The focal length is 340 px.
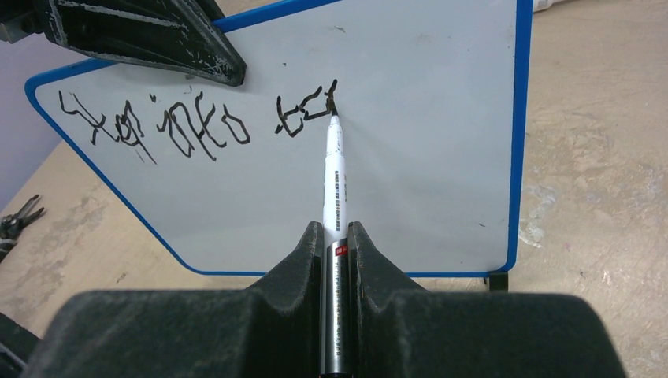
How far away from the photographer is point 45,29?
152mm

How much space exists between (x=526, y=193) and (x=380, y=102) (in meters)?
0.190

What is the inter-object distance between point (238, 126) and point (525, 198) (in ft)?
0.784

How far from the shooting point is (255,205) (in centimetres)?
24.5

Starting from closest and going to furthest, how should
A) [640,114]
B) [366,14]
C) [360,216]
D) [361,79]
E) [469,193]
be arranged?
[366,14] < [361,79] < [469,193] < [360,216] < [640,114]

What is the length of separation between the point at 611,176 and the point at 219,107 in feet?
0.997

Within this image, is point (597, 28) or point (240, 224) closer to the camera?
point (240, 224)

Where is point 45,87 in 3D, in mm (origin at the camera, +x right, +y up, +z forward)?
(-186, 67, 213)

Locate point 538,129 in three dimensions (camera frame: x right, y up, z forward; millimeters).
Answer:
(186, 60, 319)

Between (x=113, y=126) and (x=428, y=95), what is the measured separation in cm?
20.0

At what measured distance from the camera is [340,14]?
0.147 m

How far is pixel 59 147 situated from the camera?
0.609 metres

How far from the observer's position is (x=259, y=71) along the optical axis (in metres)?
0.174

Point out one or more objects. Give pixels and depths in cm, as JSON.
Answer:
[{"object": "white marker", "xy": [334, 181], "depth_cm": 14.5}]

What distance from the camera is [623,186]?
27.0 cm

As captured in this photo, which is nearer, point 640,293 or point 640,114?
point 640,293

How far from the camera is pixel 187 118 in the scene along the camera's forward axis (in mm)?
205

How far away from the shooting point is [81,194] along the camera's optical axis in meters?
0.510
